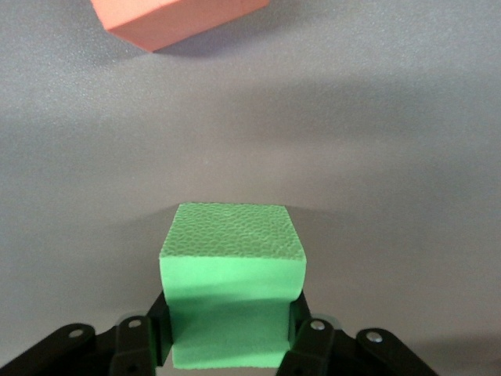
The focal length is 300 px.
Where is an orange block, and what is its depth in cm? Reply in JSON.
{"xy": [152, 23], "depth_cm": 10.5}
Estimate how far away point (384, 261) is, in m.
0.20
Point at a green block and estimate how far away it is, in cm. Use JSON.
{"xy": [233, 260], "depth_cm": 12.5}
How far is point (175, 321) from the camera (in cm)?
13.3
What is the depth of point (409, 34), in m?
0.15
